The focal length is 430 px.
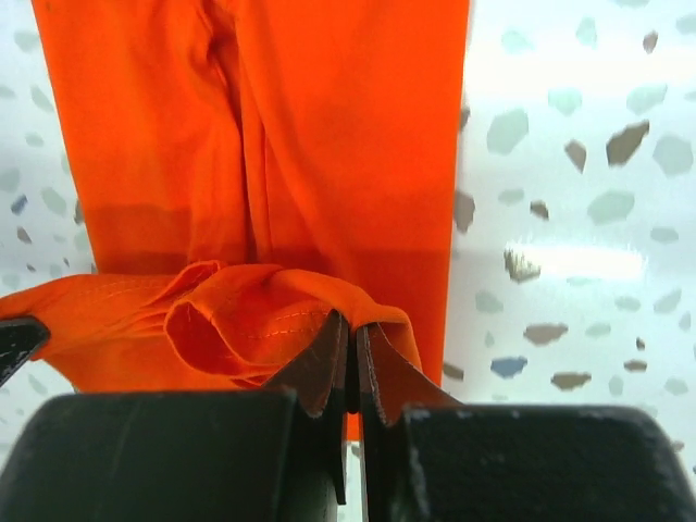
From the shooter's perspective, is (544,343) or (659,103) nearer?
(659,103)

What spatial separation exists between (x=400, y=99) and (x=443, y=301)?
0.10 metres

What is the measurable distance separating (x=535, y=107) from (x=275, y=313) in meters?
0.14

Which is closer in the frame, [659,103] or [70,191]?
[659,103]

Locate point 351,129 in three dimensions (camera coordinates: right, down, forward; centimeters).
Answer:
(-0.2, -6.3, 19.7)

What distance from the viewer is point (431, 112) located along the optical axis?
7.45 inches

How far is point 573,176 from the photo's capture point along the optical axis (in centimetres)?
19.1

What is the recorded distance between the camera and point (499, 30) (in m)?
0.18

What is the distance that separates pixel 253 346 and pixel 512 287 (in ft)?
0.42

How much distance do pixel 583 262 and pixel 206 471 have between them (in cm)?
21.1

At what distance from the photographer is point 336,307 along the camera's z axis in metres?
0.15

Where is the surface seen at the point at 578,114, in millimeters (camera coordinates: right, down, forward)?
(96, -66, 183)

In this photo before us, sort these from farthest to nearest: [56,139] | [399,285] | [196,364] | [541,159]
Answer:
1. [56,139]
2. [399,285]
3. [541,159]
4. [196,364]

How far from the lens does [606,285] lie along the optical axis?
20.4cm

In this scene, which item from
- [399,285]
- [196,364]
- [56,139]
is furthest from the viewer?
[56,139]

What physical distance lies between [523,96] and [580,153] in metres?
0.04

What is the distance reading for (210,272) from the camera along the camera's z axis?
188mm

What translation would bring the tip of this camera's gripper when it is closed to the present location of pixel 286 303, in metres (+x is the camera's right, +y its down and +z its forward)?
(-0.027, -0.003, 0.022)

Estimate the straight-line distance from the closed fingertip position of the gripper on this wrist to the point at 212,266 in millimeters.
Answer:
76

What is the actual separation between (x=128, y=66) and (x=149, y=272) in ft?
0.36

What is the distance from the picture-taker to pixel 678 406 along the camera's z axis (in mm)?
216

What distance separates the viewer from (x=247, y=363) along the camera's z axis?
0.16 m

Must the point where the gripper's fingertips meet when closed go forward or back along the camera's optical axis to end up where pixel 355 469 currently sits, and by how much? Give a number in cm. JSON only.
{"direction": "back", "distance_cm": 3.0}

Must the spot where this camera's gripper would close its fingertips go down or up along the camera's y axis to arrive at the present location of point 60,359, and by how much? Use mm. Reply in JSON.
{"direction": "down", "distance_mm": 26}

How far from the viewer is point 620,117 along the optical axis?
18.0 cm

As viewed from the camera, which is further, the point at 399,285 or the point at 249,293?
the point at 399,285

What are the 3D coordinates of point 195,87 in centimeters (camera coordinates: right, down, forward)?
(-7.7, -8.6, 20.3)
